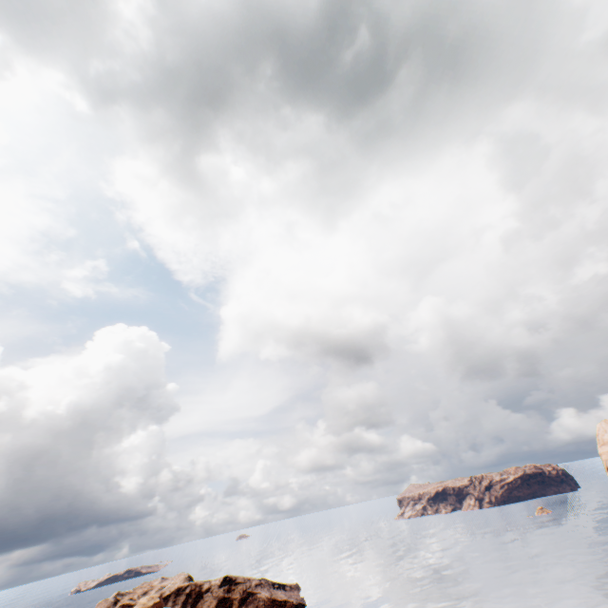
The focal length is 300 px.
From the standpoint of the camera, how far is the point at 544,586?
60.6 meters

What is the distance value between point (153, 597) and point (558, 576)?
302 ft

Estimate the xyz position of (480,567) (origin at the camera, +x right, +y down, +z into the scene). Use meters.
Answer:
(45.43, 67.97, 78.38)

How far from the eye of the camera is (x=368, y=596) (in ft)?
247

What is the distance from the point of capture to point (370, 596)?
7519cm

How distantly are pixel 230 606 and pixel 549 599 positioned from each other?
70.1 meters

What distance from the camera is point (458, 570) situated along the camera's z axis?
7969cm

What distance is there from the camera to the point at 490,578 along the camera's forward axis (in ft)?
231

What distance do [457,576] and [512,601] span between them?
2197 centimetres

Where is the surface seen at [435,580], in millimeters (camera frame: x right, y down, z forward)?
(32867, 69174, 75938)

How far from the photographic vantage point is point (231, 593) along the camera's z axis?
78.4 metres

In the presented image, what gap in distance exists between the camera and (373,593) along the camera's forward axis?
76.5 metres

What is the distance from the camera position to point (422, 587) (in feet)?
241

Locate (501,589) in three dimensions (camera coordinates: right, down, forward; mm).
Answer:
(41135, 59572, 63438)

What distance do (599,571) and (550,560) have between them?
1288 centimetres

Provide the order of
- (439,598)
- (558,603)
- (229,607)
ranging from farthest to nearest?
(229,607) → (439,598) → (558,603)

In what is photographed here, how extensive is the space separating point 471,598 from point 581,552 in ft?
116

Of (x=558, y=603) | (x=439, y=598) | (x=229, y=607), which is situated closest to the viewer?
(x=558, y=603)

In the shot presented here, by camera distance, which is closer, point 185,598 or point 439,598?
point 439,598

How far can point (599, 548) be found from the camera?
7394cm

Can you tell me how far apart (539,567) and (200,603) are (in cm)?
8247

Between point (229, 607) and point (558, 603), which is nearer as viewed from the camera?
point (558, 603)
